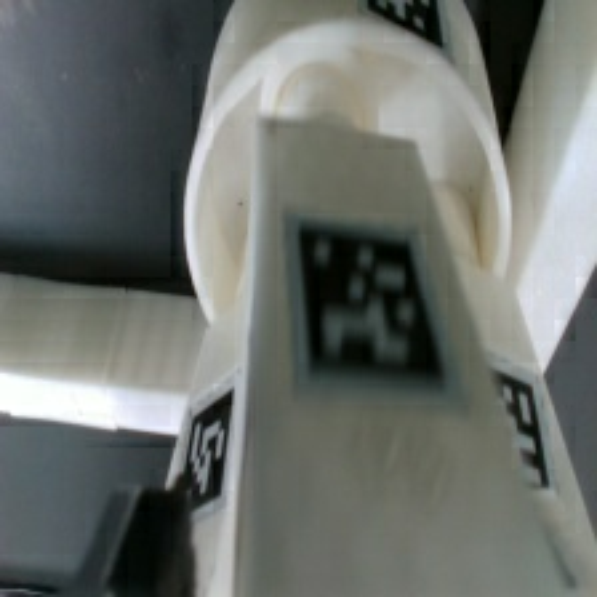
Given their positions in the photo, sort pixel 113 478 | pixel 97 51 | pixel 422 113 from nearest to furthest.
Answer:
pixel 422 113 < pixel 97 51 < pixel 113 478

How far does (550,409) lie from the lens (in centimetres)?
11.6

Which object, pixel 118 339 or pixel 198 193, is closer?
pixel 198 193

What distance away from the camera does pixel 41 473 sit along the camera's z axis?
0.975 ft

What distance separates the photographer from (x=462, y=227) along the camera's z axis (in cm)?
13.5

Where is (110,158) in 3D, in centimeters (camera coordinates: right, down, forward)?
(-7.5, -2.9, 16.4)

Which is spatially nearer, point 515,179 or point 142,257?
point 515,179

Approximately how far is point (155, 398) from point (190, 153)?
0.207ft

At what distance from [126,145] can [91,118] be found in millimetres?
13

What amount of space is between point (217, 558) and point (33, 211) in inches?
5.13

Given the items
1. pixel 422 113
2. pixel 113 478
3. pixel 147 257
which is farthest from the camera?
pixel 113 478

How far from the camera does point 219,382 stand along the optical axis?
0.422 feet

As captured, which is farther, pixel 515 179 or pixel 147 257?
pixel 147 257

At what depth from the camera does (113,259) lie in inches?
7.50

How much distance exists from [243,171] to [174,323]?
0.067m

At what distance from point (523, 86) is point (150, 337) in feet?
0.512

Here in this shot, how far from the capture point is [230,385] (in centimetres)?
12.5

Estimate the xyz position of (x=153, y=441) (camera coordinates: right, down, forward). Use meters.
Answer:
(-0.094, 0.052, 0.265)

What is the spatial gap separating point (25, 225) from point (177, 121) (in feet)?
0.274

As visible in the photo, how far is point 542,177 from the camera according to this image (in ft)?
0.385

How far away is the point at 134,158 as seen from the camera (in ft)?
0.535

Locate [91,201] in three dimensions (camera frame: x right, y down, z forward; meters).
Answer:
(-0.087, -0.022, 0.175)

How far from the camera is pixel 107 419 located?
19.3cm
